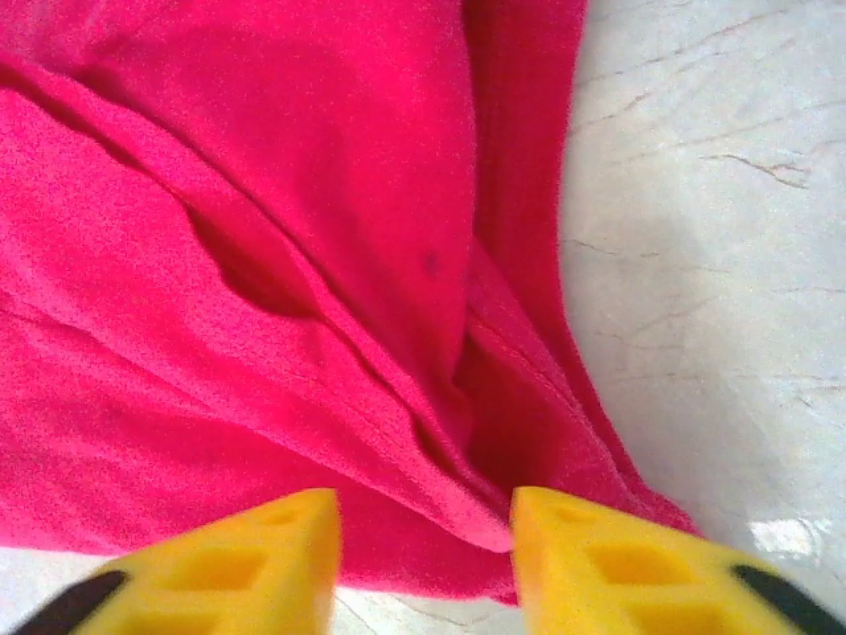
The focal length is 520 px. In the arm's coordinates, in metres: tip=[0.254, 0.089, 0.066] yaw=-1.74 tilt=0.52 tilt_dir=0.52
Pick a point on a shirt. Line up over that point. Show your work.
Shirt: pixel (265, 199)
Where the gripper would land: (476, 452)
Error right in the image ≈ -0.057 m
Error up in the image ≈ 0.065 m
Image right, in the arm's axes = (cos(yaw), sin(yaw)) = (cos(-1.74), sin(-1.74)) = (-0.168, -0.986)
Image up, in the arm's axes = (-sin(yaw), cos(yaw)) = (0.986, -0.168)
Move = error right × image right + error up × image up = -0.057 × (-0.168, -0.986) + 0.065 × (0.986, -0.168) = (0.074, 0.045) m
Goal = tip + move = (0.254, 0.089) + (0.074, 0.045) = (0.328, 0.134) m
Length of the move = √(0.074² + 0.045²) = 0.087 m
Already lined up (within 0.02 m)? 0.087 ≥ 0.02, so no
